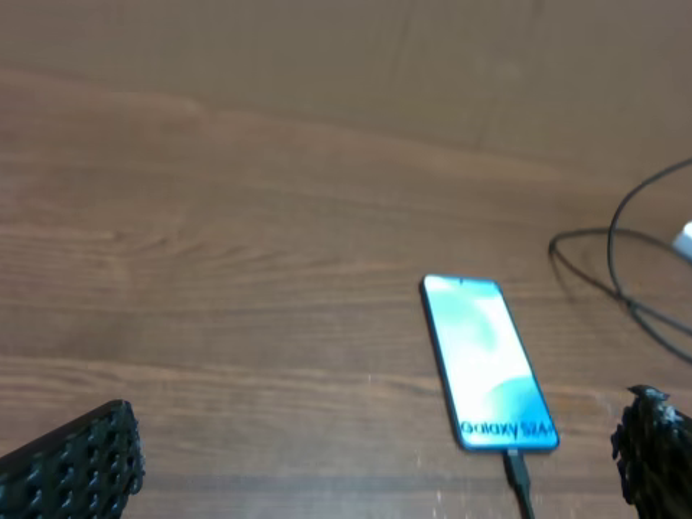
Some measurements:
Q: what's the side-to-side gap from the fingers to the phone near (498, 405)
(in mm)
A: Maybe 94 mm right.
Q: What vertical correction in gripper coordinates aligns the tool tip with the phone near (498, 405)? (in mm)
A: It's 166 mm down.
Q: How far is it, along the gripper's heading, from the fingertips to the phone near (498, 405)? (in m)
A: Approximately 0.182 m.
